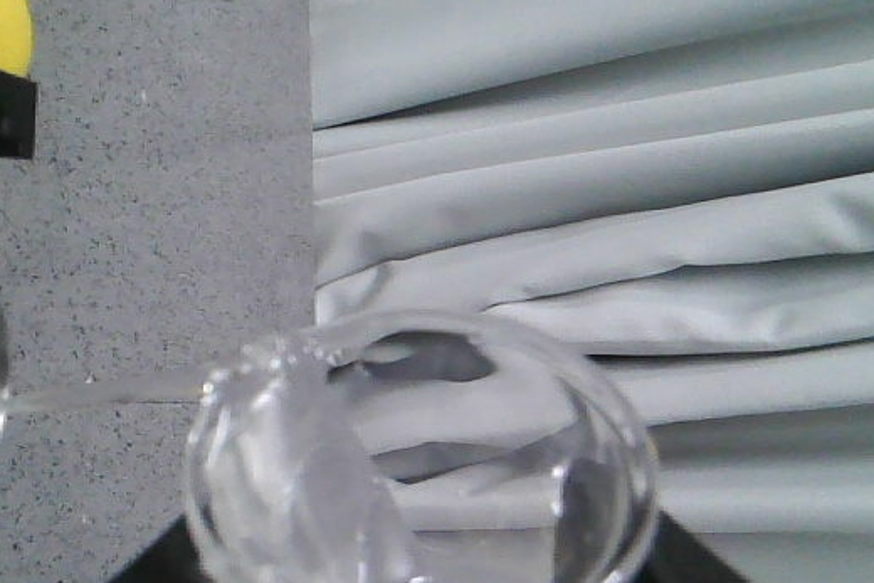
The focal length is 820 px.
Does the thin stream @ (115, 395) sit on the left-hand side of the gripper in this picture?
yes
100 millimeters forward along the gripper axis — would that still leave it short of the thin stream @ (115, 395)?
yes
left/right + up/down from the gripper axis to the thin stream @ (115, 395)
138 millimeters to the left, 102 millimeters down
